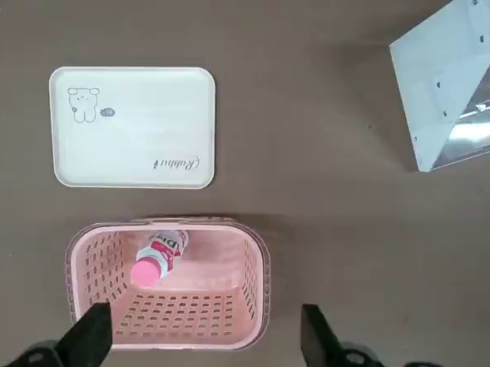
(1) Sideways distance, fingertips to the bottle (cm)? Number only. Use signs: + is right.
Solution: -9.4
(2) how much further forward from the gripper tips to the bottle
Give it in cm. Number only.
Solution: 29.1
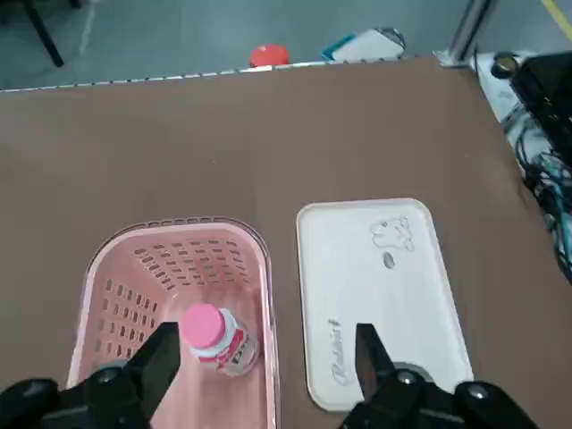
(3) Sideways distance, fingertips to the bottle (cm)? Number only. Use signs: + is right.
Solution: -5.5
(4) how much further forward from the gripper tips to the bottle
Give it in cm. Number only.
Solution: 16.2
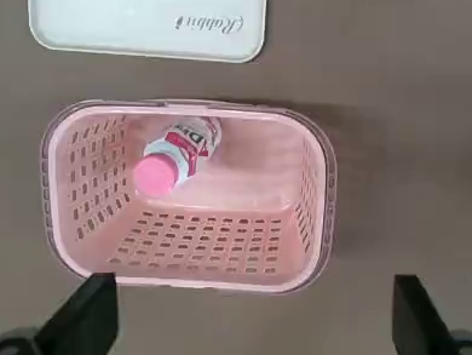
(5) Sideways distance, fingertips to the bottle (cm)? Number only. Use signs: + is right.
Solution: -9.7
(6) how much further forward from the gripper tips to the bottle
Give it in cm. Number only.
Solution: 33.9
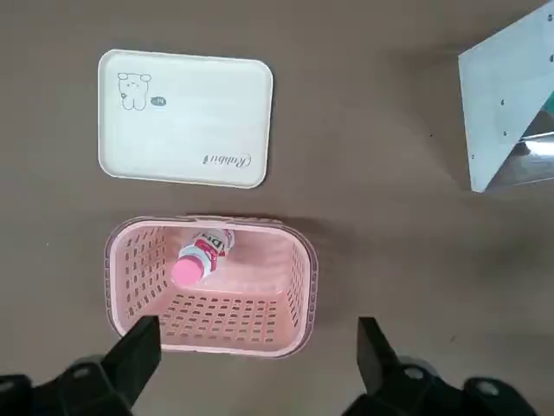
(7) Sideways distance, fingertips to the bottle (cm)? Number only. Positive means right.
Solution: -10.3
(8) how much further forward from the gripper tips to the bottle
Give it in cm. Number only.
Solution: 27.8
